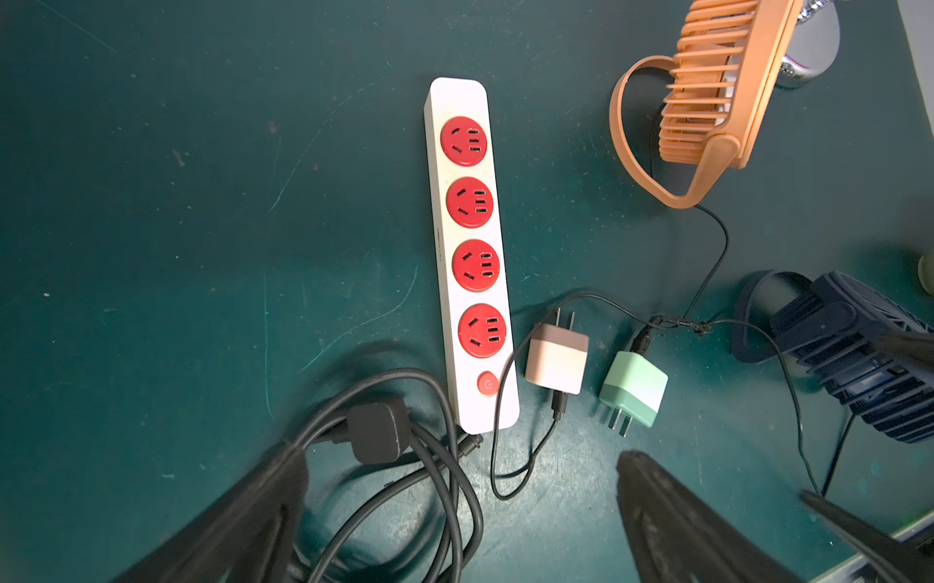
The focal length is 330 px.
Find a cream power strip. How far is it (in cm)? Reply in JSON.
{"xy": [470, 252], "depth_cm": 23.5}
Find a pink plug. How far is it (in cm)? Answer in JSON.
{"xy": [556, 360], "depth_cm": 25.2}
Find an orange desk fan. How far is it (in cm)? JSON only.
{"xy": [707, 86], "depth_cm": 23.7}
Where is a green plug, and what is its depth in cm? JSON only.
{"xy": [634, 389], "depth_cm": 26.7}
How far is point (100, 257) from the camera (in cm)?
20.3
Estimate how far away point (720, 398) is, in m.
0.319
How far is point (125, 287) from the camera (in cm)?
20.5
